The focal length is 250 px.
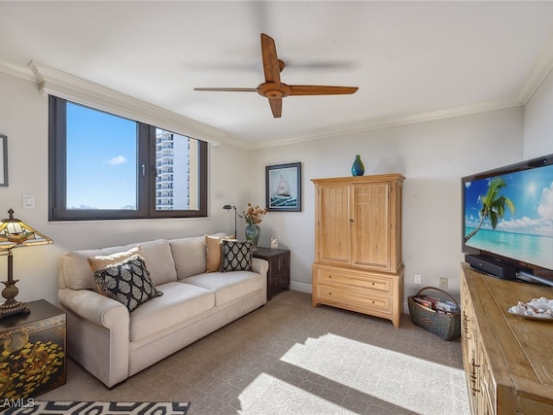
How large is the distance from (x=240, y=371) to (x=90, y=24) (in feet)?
8.43

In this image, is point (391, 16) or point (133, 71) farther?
point (133, 71)

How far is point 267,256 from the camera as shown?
3390 mm

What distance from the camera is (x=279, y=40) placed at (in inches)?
66.0

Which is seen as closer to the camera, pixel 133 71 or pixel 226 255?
pixel 133 71

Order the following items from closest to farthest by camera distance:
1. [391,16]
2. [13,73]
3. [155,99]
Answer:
[391,16], [13,73], [155,99]

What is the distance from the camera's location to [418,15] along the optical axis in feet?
4.75

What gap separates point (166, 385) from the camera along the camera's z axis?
179 centimetres

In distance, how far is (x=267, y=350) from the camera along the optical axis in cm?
222

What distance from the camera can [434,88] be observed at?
233 cm

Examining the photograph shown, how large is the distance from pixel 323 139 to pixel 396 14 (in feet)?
7.26

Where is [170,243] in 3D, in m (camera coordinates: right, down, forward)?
(-1.20, 0.41, 2.88)

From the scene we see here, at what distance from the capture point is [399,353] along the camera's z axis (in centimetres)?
217

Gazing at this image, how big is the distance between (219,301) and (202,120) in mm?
2214

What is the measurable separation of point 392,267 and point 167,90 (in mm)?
2894

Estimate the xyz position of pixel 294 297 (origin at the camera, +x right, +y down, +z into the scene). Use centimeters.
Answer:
(26, 126, 351)

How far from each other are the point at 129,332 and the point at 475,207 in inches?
110

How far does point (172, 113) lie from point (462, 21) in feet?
9.15

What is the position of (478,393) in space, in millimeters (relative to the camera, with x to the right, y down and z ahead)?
(945, 867, 1170)

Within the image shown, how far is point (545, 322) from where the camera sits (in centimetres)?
99

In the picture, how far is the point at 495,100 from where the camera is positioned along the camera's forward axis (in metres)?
2.53

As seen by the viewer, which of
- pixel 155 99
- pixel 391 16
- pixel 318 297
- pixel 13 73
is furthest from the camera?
pixel 318 297

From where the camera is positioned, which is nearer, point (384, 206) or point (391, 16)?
point (391, 16)
